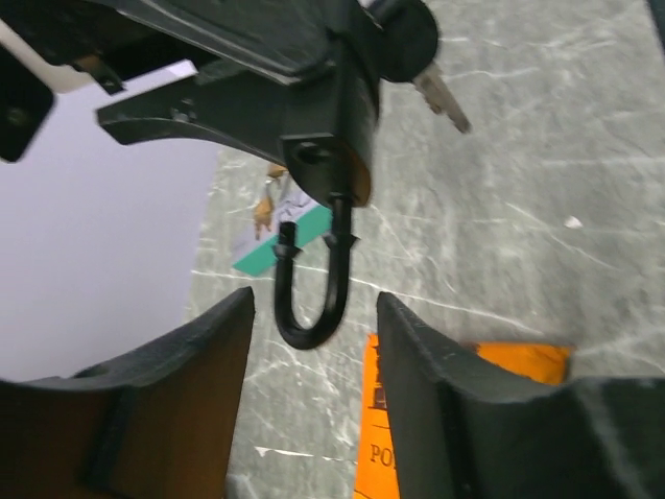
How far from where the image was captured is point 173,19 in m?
0.110

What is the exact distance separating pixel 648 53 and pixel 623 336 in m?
0.200

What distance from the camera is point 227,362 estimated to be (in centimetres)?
10.9

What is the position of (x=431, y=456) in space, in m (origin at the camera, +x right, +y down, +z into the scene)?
(0.016, 0.033, 0.064)

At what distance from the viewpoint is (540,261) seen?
295 millimetres

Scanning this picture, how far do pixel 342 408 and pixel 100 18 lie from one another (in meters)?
0.348

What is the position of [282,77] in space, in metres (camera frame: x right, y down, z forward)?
(-0.013, -0.046, 0.110)

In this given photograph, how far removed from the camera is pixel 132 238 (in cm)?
70.1

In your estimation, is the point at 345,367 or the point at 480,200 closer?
the point at 480,200

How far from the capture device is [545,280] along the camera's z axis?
0.946 ft

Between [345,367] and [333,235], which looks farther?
[345,367]

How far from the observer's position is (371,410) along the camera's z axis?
0.339 metres

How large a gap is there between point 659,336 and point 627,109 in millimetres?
158

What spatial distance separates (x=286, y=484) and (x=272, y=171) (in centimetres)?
41.6

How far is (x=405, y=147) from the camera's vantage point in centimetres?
43.8

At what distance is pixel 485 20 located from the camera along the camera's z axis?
0.411 m

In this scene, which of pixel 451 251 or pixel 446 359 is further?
pixel 451 251

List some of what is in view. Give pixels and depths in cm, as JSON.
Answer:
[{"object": "shackle", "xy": [309, 279], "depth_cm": 48.9}, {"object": "bag", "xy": [377, 442], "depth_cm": 32.5}, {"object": "green box", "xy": [312, 226], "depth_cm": 48.4}]
